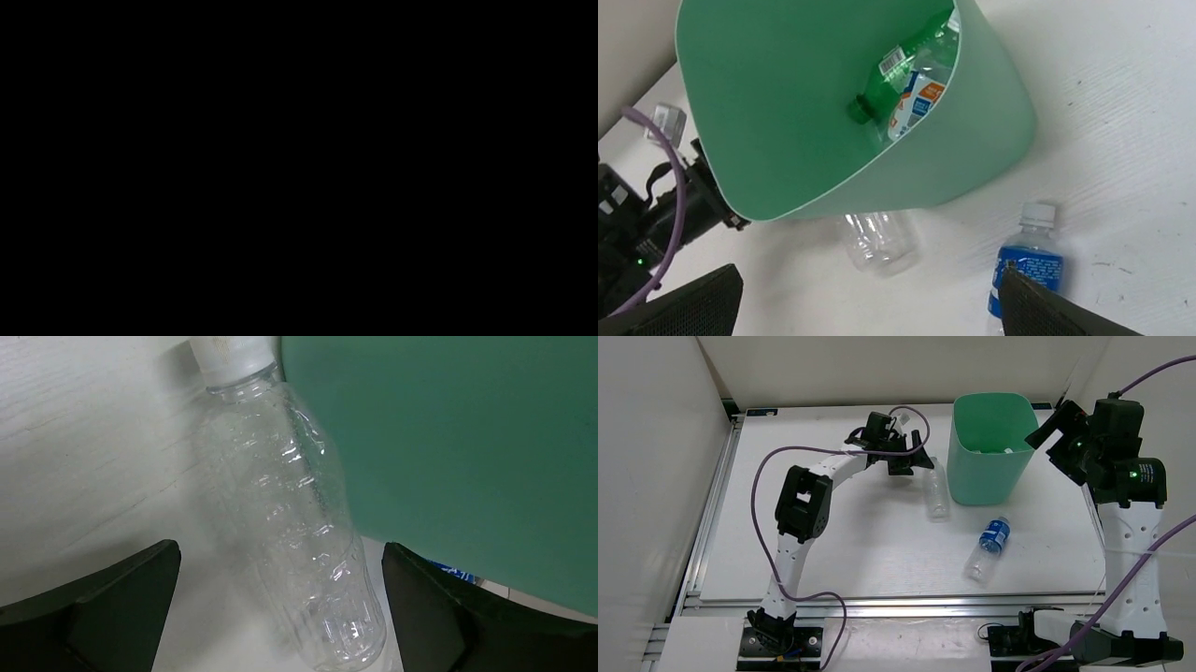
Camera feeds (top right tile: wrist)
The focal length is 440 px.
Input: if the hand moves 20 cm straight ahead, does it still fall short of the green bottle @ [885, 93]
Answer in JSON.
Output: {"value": true}
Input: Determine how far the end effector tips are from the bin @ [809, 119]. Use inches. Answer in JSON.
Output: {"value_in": 12.7}
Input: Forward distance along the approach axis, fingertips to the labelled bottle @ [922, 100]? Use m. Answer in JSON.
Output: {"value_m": 0.267}
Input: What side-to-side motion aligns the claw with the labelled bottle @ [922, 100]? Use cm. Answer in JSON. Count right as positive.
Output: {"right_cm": 3.8}
